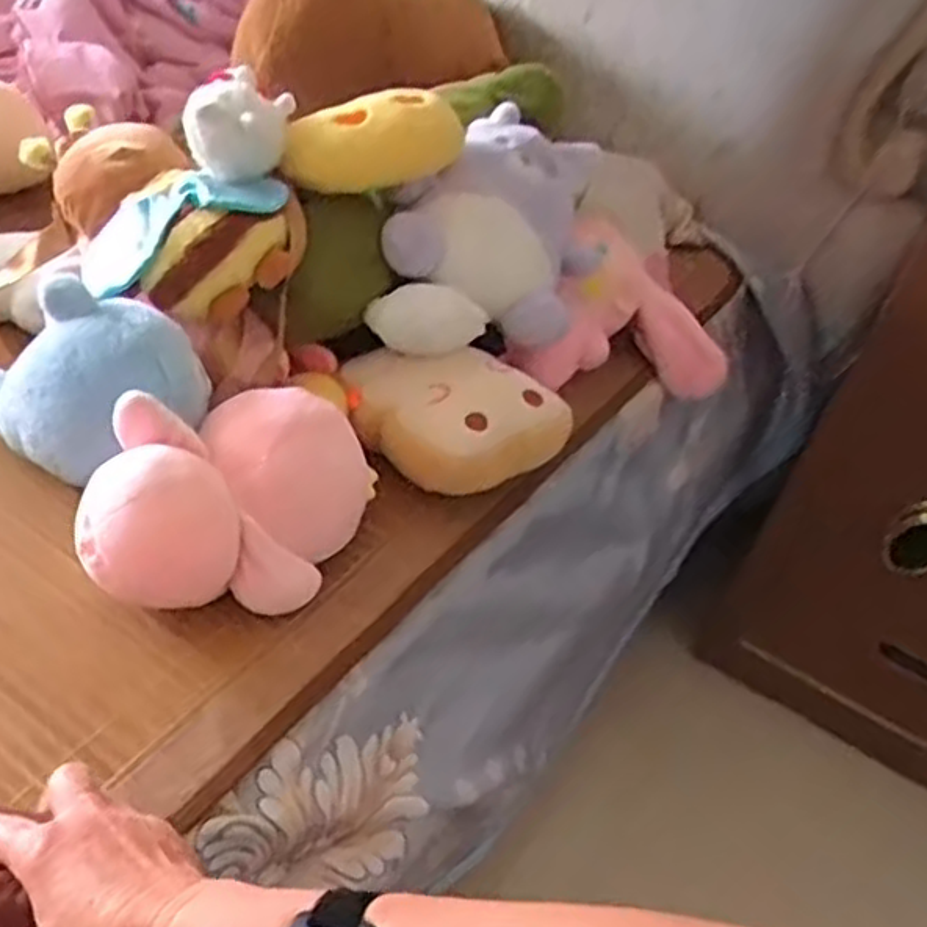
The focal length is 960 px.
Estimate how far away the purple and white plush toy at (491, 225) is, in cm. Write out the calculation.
Endpoints: (598, 147), (503, 338)
Real size ~ 19.5 cm
Size in the image = sqrt((598 - 503)**2 + (338 - 147)**2) = 213 px
Depth = focal length * real size / size in the image = 960 * 19.5 / 213 = 87.9 cm
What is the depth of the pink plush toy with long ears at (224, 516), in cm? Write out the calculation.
Endpoints: (79, 498), (374, 496)
Real size ~ 21.3 cm
Size in the image = sqrt((374 - 79)**2 + (498 - 496)**2) = 295 px
Depth = focal length * real size / size in the image = 960 * 21.3 / 295 = 69.3 cm
